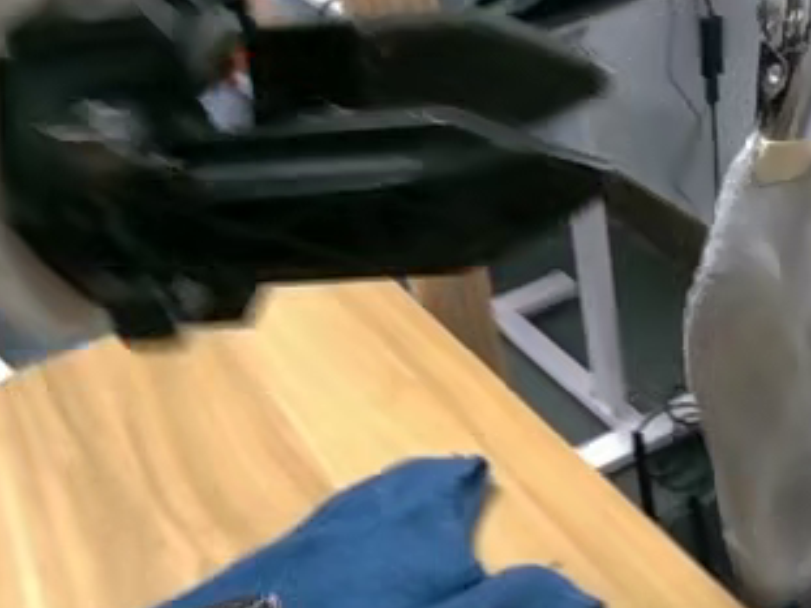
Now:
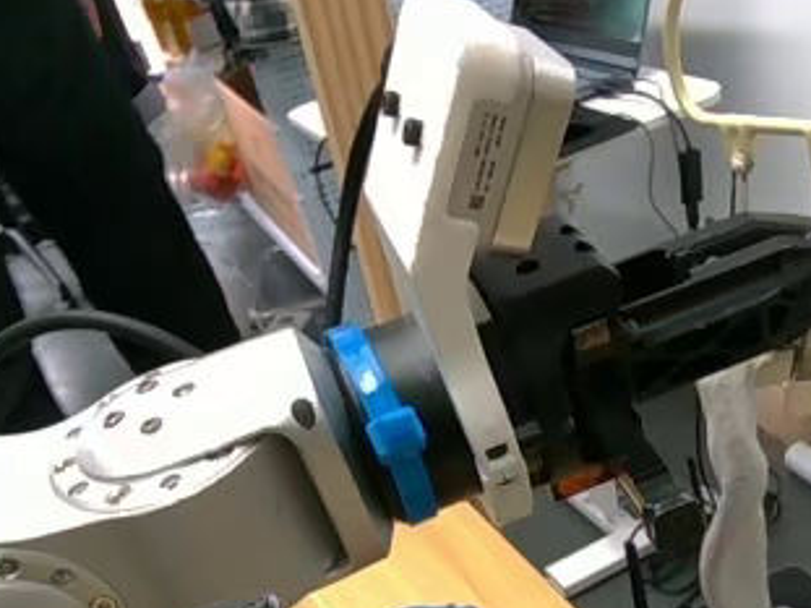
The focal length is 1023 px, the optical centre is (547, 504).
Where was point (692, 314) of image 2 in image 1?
moved
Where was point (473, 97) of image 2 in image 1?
out of view
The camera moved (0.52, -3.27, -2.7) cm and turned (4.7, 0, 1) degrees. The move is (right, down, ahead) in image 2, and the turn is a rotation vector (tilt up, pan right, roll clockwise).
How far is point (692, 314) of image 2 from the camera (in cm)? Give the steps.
Same point in image 1: it moved, so can't triangulate
Estimated depth ≈ 25.2 cm
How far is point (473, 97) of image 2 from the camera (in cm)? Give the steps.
Same point in image 1: out of view, so can't triangulate
Estimated depth ≈ 19.2 cm
